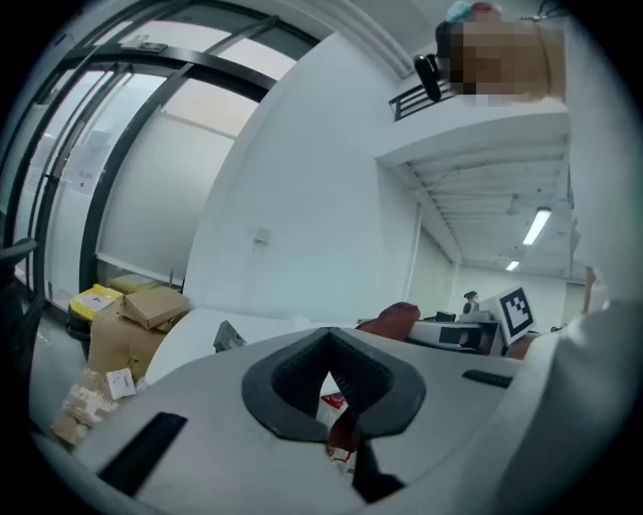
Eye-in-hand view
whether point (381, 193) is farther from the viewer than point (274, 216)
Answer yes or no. yes
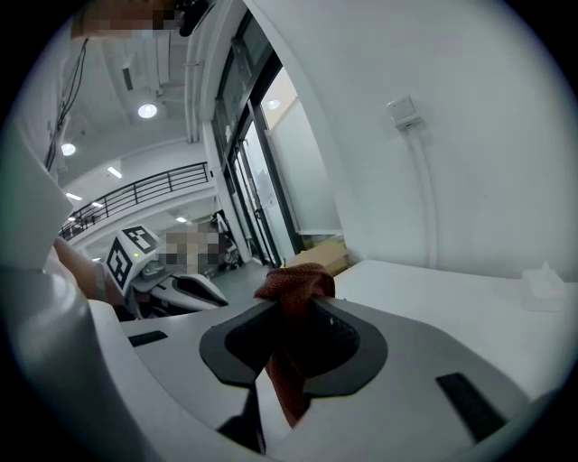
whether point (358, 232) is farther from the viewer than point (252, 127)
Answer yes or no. no
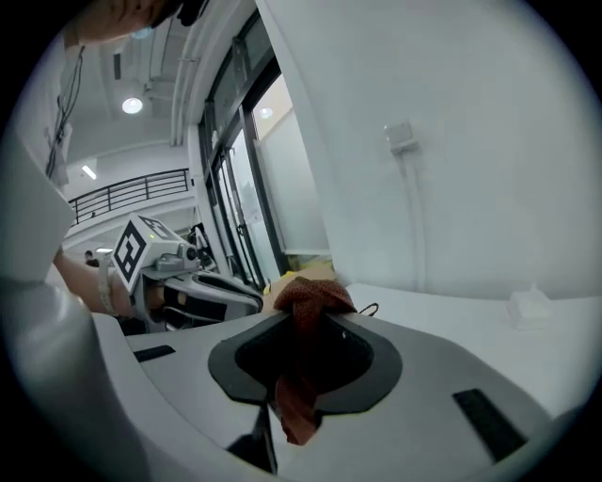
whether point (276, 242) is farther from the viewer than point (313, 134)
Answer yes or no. yes
